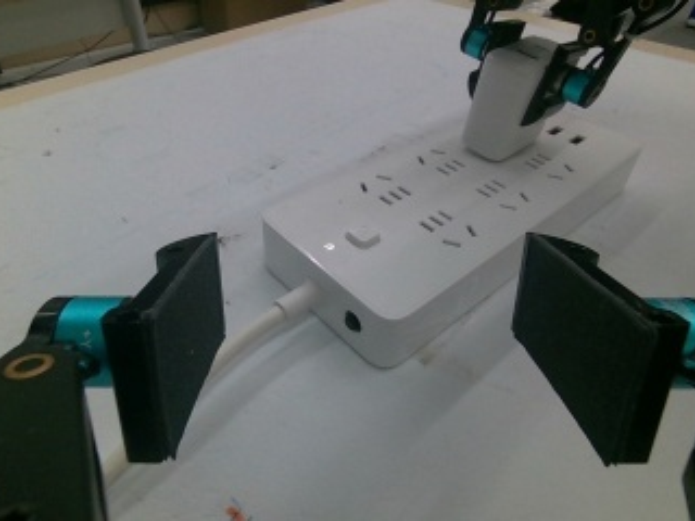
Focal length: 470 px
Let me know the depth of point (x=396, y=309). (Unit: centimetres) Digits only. 17.4
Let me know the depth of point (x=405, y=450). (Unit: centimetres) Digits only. 16.5
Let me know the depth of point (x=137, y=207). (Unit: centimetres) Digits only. 26.2
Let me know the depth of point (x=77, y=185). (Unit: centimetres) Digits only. 27.4
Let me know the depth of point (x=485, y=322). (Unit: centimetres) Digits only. 21.1
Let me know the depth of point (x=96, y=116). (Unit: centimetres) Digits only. 34.3
